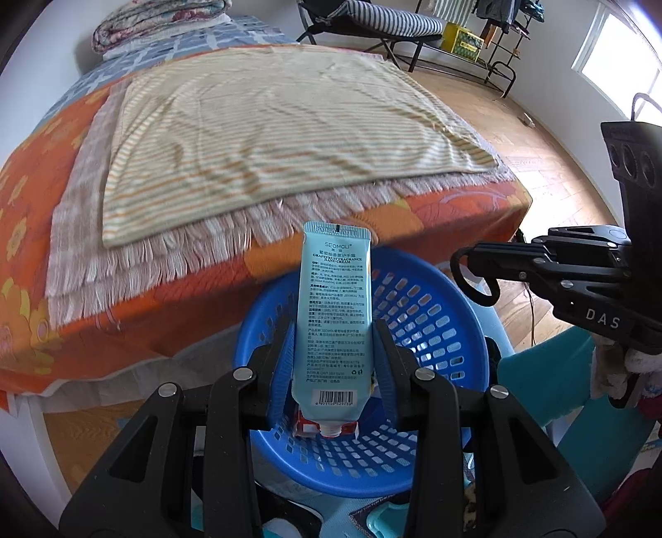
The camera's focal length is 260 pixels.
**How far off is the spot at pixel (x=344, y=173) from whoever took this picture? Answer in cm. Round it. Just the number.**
23

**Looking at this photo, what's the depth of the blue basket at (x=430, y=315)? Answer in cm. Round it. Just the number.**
29

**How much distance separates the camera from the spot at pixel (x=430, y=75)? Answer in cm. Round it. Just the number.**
147

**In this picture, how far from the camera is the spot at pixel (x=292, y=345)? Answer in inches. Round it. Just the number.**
4

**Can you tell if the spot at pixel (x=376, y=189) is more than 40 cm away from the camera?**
Nope.

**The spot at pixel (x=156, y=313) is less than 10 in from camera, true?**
Yep.

